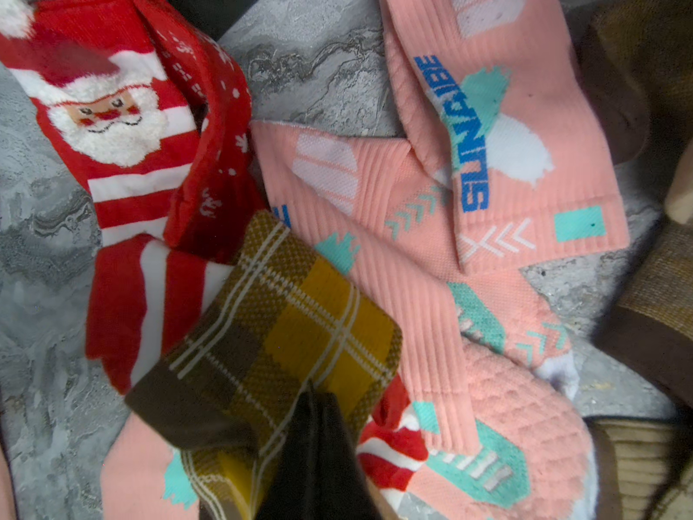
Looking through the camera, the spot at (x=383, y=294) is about 14.6 cm away.
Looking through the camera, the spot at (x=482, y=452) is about 15.0 cm away.
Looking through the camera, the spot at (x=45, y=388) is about 19.5 cm away.
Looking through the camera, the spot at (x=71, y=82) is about 12.6 cm away.
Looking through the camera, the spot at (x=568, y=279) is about 17.2 cm away.
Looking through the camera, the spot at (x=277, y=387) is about 10.0 cm away.
